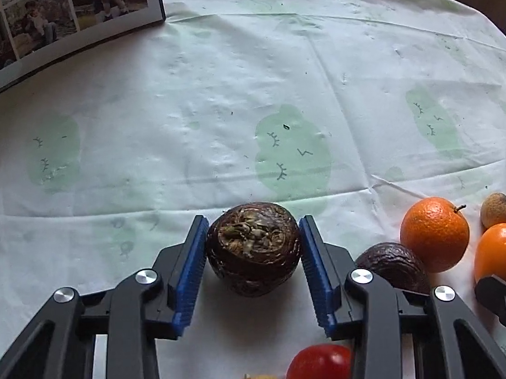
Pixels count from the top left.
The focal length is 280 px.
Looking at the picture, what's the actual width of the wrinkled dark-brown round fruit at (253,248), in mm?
Probably around 39 mm.
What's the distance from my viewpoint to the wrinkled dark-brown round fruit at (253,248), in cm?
Looks like 10.2 cm.
